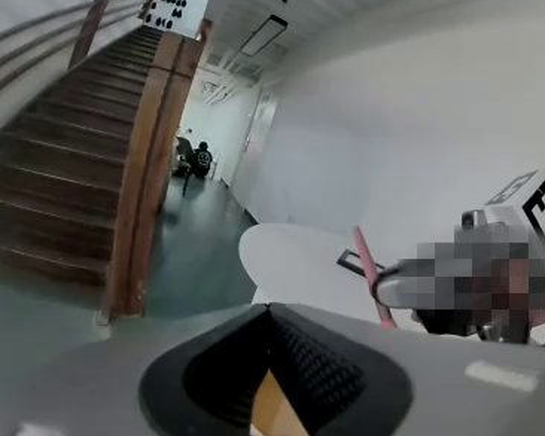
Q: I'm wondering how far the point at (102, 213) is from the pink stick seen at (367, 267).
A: 5.2 ft
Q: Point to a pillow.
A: There isn't a pillow in this view.
